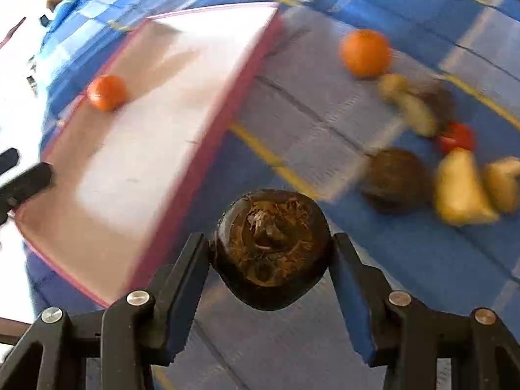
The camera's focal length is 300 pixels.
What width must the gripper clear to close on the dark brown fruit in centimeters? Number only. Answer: 4.7
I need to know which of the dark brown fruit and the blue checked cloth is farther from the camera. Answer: blue checked cloth
